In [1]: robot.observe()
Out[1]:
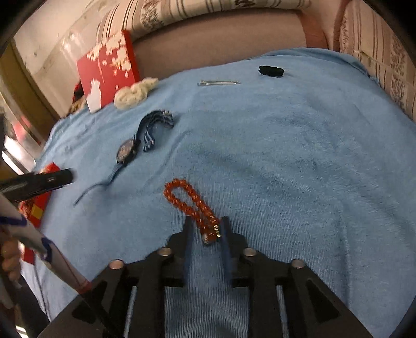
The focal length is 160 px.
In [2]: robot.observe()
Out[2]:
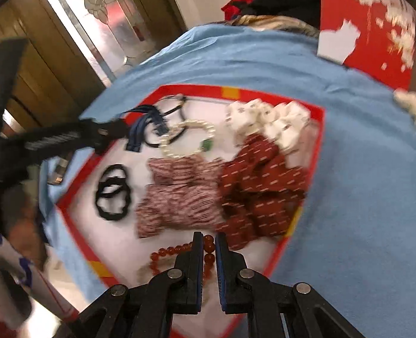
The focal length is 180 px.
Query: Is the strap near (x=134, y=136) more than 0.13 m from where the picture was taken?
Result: Yes.
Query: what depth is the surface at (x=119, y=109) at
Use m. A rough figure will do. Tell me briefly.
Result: 0.34 m from the camera.
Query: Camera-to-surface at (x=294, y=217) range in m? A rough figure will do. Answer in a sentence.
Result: It's about 0.11 m away.
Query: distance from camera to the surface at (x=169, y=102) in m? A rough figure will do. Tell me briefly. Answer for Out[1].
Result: About 0.26 m.
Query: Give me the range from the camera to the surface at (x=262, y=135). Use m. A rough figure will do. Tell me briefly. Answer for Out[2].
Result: 0.15 m.
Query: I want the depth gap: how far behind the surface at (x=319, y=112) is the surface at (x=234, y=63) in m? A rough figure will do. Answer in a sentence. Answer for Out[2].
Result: The surface at (x=234, y=63) sits 0.16 m further back.
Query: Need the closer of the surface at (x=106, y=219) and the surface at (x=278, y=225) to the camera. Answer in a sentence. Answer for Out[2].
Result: It's the surface at (x=278, y=225).
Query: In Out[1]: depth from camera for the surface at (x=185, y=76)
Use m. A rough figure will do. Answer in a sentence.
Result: The camera is 0.35 m from the surface at (x=185, y=76).
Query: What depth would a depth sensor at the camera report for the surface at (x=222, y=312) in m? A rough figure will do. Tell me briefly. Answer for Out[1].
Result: 0.08 m from the camera.
